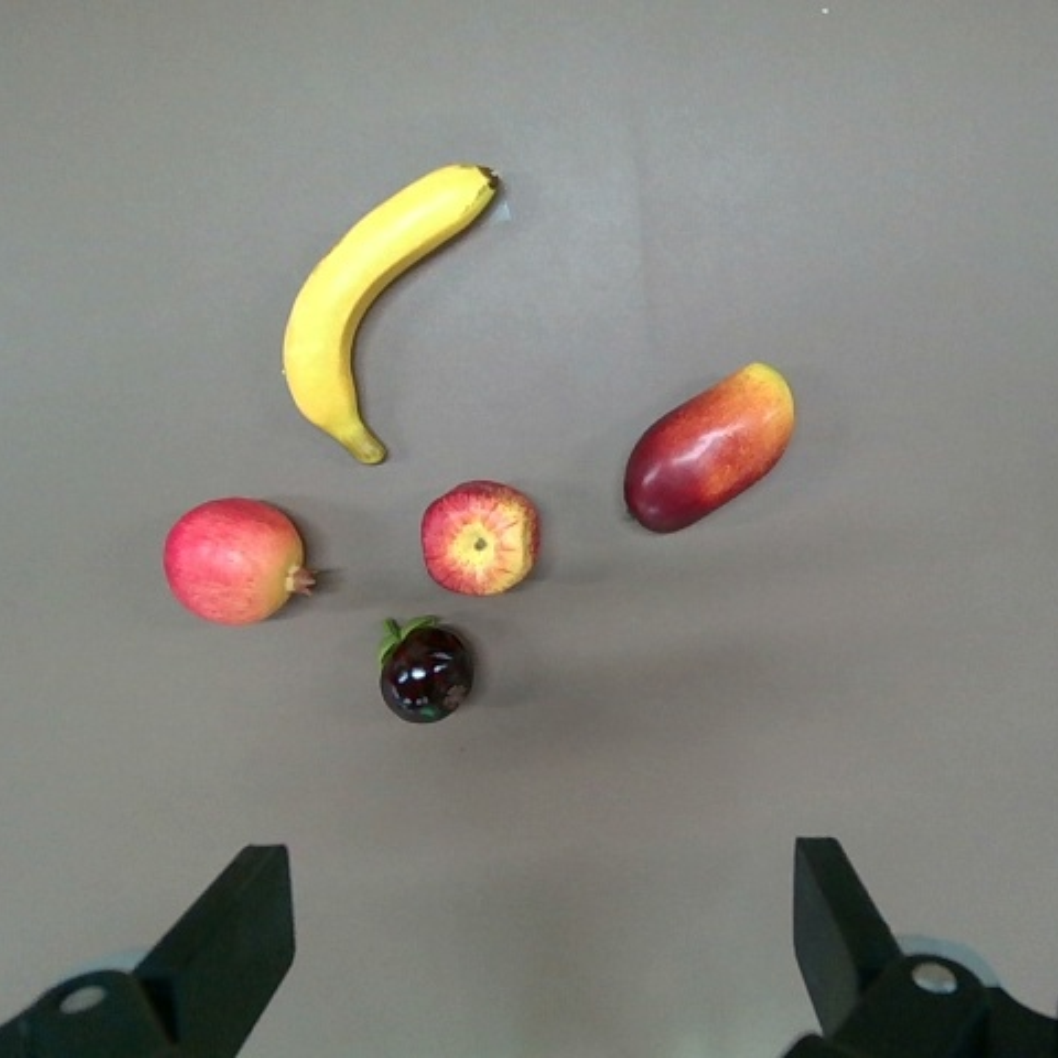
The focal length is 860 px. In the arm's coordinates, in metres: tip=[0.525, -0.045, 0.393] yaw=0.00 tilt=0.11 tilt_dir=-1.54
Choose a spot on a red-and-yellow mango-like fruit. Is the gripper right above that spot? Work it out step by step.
Red-and-yellow mango-like fruit: at (715, 446)
Where the gripper would land: (583, 511)
Error right in the image ≈ 0.078 m
Error up in the image ≈ 0.045 m
Image right, in the arm's axes = (cos(yaw), sin(yaw)) = (cos(0.00), sin(0.00)) = (1.000, 0.000)
Image up, in the arm's axes = (-sin(yaw), cos(yaw)) = (0.000, 1.000)
Move = error right · image right + error up · image up = 0.078 · (1.000, 0.000) + 0.045 · (0.000, 1.000) = (0.078, 0.045) m
New position = tip + move = (0.525, -0.045) + (0.078, 0.045) = (0.603, 0.000) m
Distance to move = √(0.078² + 0.045²) = 0.090 m
Lined up (within 0.02 m)? 0.090 ≥ 0.02, so no
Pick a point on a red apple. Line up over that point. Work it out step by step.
Red apple: at (479, 530)
Where the gripper would land: (583, 511)
Error right in the image ≈ -0.059 m
Error up in the image ≈ 0.001 m
Image right, in the arm's axes = (cos(yaw), sin(yaw)) = (cos(0.00), sin(0.00)) = (1.000, 0.000)
Image up, in the arm's axes = (-sin(yaw), cos(yaw)) = (0.000, 1.000)
Move = error right · image right + error up · image up = -0.059 · (1.000, 0.000) + 0.001 · (0.000, 1.000) = (-0.059, 0.001) m
New position = tip + move = (0.525, -0.045) + (-0.059, 0.001) = (0.466, -0.044) m
Distance to move = √((-0.059)² + 0.001²) = 0.059 m
Lined up to begin with (within 0.02 m)? 0.059 ≥ 0.02, so no
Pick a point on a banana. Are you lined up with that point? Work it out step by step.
Banana: at (446, 199)
Where the gripper would land: (583, 511)
Error right in the image ≈ -0.072 m
Error up in the image ≈ 0.187 m
Image right, in the arm's axes = (cos(yaw), sin(yaw)) = (cos(0.00), sin(0.00)) = (1.000, 0.000)
Image up, in the arm's axes = (-sin(yaw), cos(yaw)) = (0.000, 1.000)
Move = error right · image right + error up · image up = -0.072 · (1.000, 0.000) + 0.187 · (0.000, 1.000) = (-0.072, 0.187) m
New position = tip + move = (0.525, -0.045) + (-0.072, 0.187) = (0.453, 0.142) m
Distance to move = √((-0.072)² + 0.187²) = 0.200 m
Lined up (within 0.02 m)? 0.200 ≥ 0.02, so no
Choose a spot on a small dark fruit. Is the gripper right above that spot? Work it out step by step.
Small dark fruit: at (426, 660)
Where the gripper would land: (583, 511)
Error right in the image ≈ -0.098 m
Error up in the image ≈ -0.083 m
Image right, in the arm's axes = (cos(yaw), sin(yaw)) = (cos(0.00), sin(0.00)) = (1.000, 0.000)
Image up, in the arm's axes = (-sin(yaw), cos(yaw)) = (0.000, 1.000)
Move = error right · image right + error up · image up = -0.098 · (1.000, 0.000) + (-0.083) · (0.000, 1.000) = (-0.098, -0.083) m
New position = tip + move = (0.525, -0.045) + (-0.098, -0.083) = (0.427, -0.128) m
Distance to move = √((-0.098)² + (-0.083)²) = 0.128 m
Lined up (within 0.02 m)? 0.128 ≥ 0.02, so no
